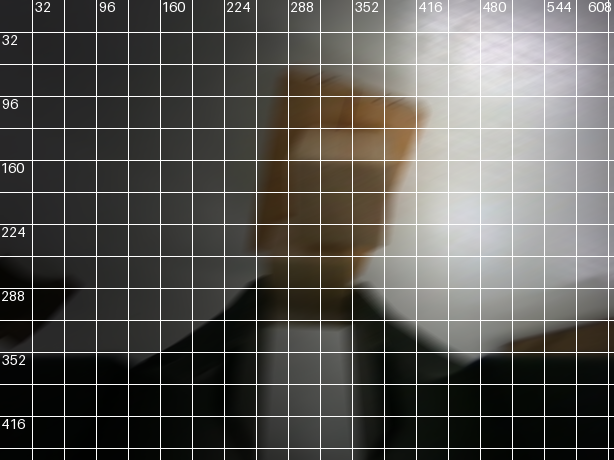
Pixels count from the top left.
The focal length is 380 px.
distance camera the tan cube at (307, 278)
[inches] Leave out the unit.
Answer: 4.9
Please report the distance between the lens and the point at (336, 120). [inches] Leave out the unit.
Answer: 5.0
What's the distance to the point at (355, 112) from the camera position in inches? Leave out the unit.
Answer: 5.0
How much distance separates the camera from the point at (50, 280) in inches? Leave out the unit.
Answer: 8.1
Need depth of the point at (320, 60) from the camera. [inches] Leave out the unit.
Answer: 5.1
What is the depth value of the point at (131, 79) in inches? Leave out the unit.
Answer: 5.5
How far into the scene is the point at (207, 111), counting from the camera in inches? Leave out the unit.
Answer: 5.7
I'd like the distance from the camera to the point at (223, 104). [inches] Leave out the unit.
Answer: 5.6
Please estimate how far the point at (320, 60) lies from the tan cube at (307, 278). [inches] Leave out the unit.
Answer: 3.0
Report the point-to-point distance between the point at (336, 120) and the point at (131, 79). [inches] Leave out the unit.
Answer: 3.1
